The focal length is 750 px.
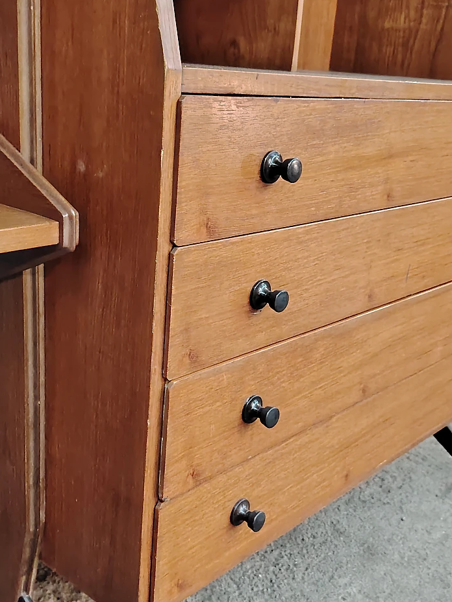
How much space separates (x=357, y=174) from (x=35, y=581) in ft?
2.89

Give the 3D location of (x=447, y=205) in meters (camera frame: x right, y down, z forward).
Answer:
(0.36, -0.16, 1.24)

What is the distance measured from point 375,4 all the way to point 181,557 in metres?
1.16

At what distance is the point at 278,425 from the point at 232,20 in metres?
0.61

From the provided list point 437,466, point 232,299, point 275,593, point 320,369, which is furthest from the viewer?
point 437,466

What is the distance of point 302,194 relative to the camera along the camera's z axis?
3.02ft

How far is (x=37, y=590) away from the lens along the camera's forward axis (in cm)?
131

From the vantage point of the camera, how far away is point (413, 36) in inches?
59.0

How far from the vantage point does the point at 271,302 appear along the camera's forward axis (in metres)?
0.88

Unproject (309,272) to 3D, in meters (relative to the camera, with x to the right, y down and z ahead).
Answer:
(0.11, -0.04, 0.98)

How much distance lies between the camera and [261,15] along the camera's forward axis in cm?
109

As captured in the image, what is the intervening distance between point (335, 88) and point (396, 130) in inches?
6.8

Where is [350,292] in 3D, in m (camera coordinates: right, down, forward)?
(0.18, -0.01, 1.08)

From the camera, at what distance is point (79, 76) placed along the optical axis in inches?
31.3

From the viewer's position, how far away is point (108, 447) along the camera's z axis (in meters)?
0.89

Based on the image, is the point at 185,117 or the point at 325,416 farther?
the point at 325,416

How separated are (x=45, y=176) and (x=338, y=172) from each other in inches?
14.5

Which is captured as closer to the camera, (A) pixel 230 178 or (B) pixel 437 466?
(A) pixel 230 178

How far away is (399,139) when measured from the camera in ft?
3.47

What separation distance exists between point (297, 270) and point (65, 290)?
29 cm

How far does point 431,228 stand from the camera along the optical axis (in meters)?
1.22

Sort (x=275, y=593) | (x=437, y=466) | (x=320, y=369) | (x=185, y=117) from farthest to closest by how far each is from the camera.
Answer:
(x=437, y=466)
(x=275, y=593)
(x=320, y=369)
(x=185, y=117)

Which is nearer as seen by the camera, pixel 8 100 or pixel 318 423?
pixel 8 100
